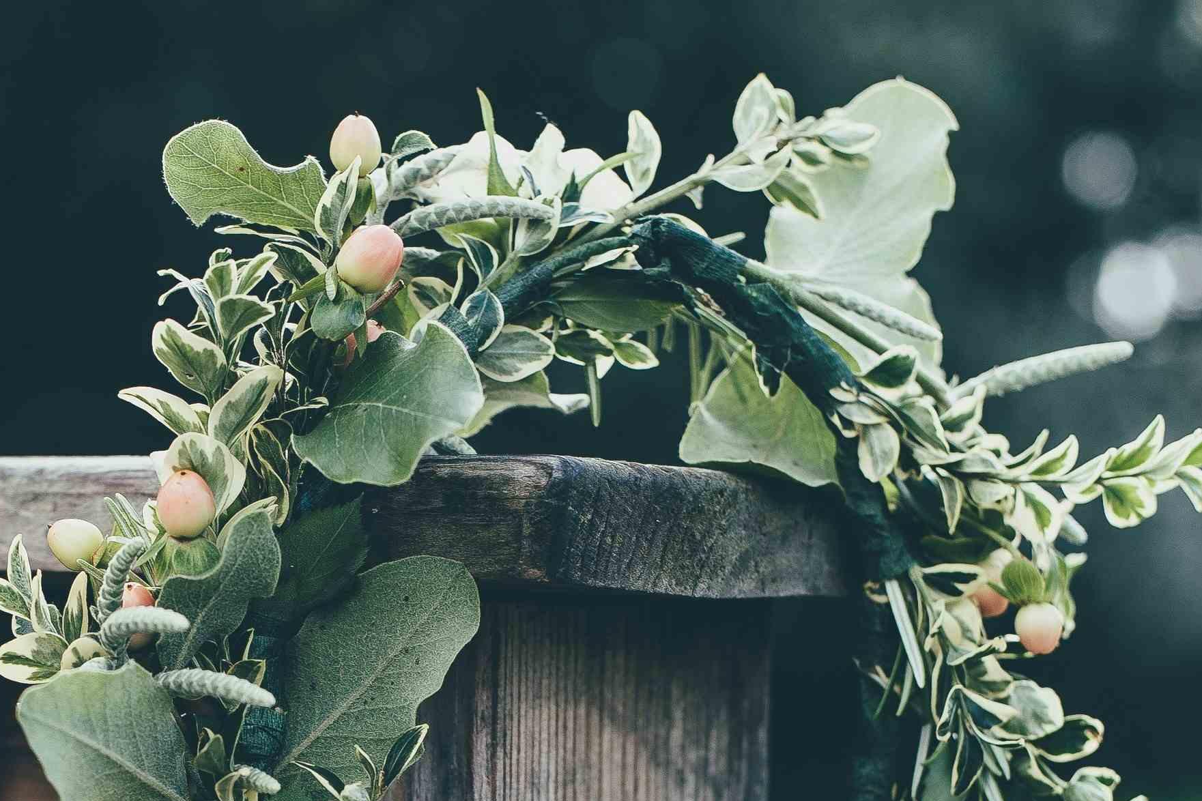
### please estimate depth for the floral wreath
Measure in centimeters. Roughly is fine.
53 cm

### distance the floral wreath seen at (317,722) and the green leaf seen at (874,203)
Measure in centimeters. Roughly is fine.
17 cm

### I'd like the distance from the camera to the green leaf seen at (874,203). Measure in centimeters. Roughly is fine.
59 cm

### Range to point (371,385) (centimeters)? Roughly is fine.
52 cm

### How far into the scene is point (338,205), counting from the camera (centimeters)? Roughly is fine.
51 cm

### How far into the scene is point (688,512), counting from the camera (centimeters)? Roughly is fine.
56 cm

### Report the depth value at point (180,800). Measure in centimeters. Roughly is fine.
52 cm

